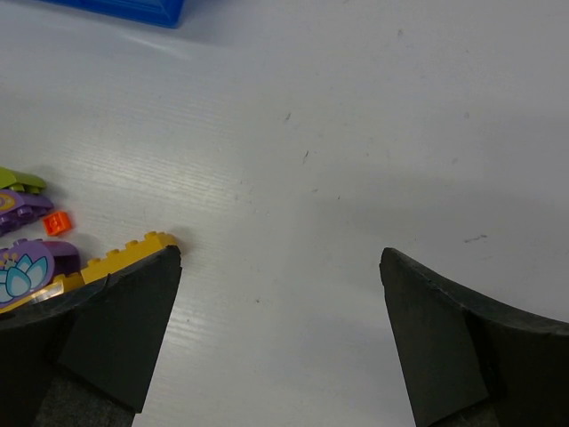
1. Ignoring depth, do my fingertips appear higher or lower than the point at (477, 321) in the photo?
higher
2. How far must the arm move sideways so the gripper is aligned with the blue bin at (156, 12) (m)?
left 0.108
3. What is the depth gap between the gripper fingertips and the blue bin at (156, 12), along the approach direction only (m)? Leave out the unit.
0.227
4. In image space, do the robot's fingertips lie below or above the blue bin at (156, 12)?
below
